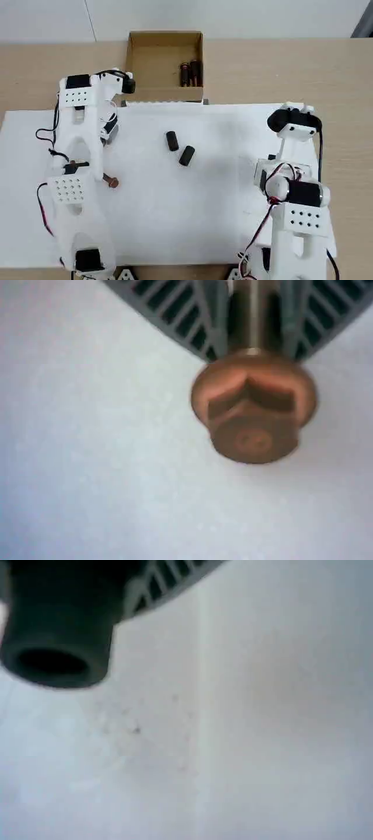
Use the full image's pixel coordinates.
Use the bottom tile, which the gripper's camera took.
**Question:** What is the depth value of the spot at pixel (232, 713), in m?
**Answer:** 0.200

